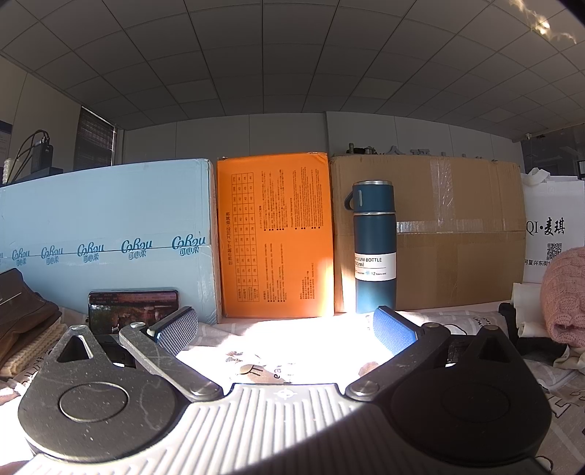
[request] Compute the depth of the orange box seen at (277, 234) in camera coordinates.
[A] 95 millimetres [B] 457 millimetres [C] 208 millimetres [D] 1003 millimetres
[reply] B
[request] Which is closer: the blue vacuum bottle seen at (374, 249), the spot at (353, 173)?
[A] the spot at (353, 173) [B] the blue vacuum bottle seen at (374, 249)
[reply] B
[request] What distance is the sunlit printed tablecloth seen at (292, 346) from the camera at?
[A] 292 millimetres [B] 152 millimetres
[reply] A
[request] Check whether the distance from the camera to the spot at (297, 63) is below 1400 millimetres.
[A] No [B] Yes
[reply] A
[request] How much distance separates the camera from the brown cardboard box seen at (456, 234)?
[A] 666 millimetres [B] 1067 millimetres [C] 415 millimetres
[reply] C
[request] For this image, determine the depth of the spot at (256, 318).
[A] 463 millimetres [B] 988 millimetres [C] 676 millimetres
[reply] A
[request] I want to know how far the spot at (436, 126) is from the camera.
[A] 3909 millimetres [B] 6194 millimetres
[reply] A
